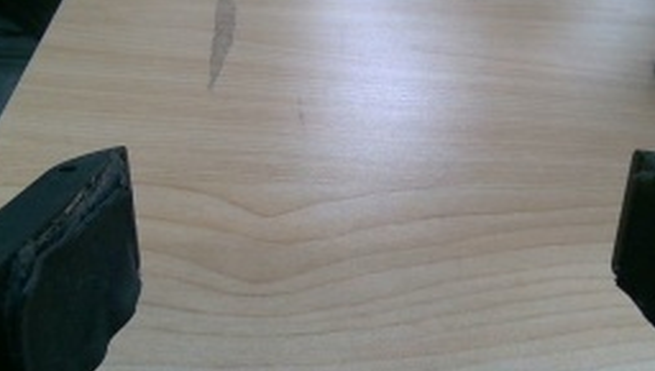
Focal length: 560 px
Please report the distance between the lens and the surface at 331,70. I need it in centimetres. The range from the camera to the surface at 331,70 is 23.8cm.
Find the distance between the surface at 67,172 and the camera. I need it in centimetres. From where the picture was taken, the surface at 67,172 is about 8.5cm away.
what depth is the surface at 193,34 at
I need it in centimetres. The distance between the lens and the surface at 193,34 is 24.5cm.
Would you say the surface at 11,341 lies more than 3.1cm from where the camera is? Yes.
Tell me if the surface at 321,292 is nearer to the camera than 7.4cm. No.
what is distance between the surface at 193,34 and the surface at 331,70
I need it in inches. The direct distance between the surface at 193,34 and the surface at 331,70 works out to 2.5in.
